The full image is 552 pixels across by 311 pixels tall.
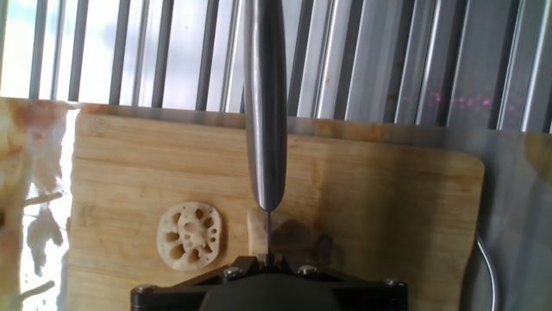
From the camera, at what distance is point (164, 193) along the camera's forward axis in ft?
1.084

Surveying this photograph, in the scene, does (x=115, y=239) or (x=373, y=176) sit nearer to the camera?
(x=373, y=176)

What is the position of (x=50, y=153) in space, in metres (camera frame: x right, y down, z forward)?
(-0.211, 0.001, 0.362)

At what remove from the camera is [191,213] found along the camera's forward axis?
1.030 ft

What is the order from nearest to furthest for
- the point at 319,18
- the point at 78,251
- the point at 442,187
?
1. the point at 442,187
2. the point at 319,18
3. the point at 78,251

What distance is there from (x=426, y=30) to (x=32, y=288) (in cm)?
42.4

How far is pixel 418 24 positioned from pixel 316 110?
0.343 ft

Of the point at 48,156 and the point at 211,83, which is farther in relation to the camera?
the point at 48,156

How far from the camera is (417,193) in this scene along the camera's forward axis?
30.2 cm

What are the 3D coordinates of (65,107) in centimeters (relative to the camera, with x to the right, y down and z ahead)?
(-19.5, -4.1, 35.8)

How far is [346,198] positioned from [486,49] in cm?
15.9

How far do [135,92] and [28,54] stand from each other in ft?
0.364

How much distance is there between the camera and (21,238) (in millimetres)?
371

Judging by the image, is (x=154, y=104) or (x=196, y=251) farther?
(x=154, y=104)

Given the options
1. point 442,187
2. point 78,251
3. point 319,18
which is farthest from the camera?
point 78,251

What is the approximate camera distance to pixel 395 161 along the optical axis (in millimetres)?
303

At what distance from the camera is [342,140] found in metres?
0.309

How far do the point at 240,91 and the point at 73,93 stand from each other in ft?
0.508

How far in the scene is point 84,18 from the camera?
35.2cm

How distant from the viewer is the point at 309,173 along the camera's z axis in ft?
1.025

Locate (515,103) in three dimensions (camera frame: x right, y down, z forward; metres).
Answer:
(0.185, -0.038, 0.305)

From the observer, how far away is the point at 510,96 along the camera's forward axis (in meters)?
0.306

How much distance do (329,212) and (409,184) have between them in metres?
0.066
